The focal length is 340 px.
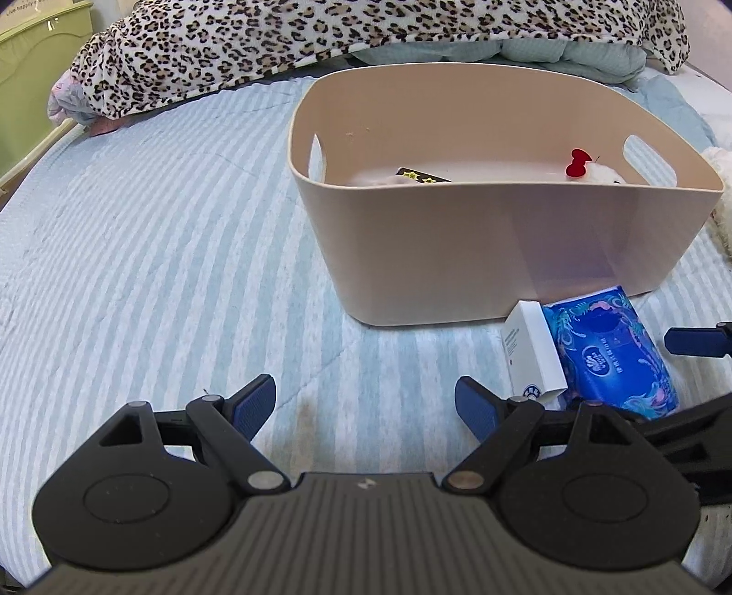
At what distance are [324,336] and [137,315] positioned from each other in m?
0.167

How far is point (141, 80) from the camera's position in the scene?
0.491 metres

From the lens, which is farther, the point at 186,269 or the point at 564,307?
the point at 186,269

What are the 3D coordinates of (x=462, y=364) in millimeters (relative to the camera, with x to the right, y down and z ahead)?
(59, 41, 202)

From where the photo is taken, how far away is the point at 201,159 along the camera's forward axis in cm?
38.3

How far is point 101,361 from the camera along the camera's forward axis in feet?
0.709

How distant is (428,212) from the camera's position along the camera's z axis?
135 mm

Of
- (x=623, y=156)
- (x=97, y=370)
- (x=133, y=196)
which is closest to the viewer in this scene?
(x=97, y=370)

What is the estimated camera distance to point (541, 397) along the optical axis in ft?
0.524

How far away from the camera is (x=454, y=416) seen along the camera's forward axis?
18.3 cm

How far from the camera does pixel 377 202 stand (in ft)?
0.436

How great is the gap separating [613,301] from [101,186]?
0.638 meters

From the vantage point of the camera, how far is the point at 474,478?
0.196 ft

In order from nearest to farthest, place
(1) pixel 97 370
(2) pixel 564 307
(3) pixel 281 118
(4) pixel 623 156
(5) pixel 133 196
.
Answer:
(2) pixel 564 307 → (1) pixel 97 370 → (4) pixel 623 156 → (5) pixel 133 196 → (3) pixel 281 118

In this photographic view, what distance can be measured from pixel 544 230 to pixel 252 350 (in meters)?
0.188

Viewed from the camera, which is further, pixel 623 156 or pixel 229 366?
pixel 623 156

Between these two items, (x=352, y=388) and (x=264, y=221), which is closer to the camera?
(x=352, y=388)

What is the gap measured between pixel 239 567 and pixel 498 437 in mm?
64

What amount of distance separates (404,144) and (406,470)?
0.910ft

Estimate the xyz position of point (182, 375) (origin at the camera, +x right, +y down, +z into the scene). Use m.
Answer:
(-0.128, 0.054, 0.208)

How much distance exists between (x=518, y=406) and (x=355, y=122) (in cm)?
27.6

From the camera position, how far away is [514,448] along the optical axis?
6.9 cm

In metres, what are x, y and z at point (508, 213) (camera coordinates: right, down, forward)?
(0.060, -0.036, 0.134)
